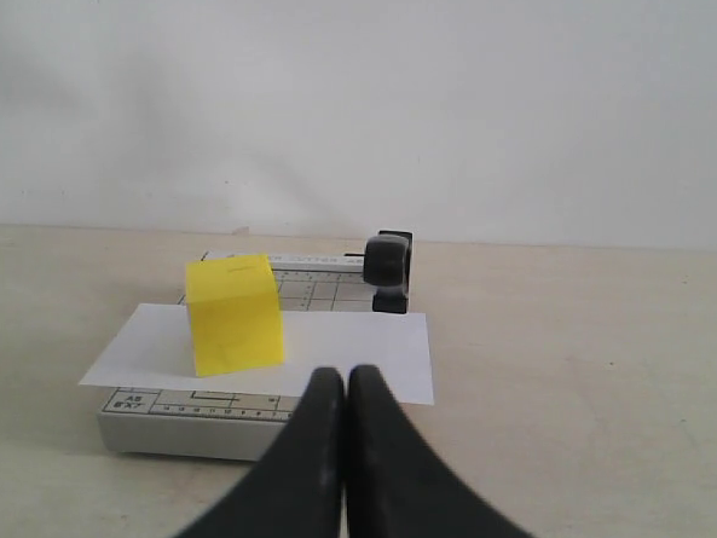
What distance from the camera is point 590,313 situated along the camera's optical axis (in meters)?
0.557

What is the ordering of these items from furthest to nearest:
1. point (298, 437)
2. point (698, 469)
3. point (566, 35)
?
point (566, 35), point (698, 469), point (298, 437)

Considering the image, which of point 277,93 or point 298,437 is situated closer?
point 298,437

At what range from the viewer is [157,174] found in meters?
0.694

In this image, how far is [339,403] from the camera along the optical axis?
0.328 feet

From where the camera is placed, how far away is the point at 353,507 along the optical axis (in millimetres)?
101

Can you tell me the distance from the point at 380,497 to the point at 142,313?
457 millimetres

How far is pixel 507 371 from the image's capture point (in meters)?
0.483

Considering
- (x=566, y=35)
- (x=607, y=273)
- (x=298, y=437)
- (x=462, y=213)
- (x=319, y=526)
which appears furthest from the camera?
(x=462, y=213)

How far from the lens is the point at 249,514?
70 mm

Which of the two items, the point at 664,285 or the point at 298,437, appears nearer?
the point at 298,437

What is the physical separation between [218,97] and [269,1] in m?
0.115

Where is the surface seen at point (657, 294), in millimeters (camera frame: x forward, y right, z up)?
(586, 288, -24)

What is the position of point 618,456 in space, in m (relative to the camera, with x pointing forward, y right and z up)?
(0.404, 0.171, -0.123)

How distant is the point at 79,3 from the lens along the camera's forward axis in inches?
23.93

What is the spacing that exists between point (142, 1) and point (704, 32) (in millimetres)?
547

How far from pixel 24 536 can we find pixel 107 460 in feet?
0.213

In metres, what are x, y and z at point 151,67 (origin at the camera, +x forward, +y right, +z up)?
(0.632, -0.222, 0.217)

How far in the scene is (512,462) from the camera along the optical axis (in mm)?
400

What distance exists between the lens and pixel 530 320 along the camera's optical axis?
0.548 meters

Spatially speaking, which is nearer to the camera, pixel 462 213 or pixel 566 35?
pixel 566 35

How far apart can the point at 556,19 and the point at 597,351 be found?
1.021 ft

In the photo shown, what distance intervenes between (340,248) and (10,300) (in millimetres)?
341
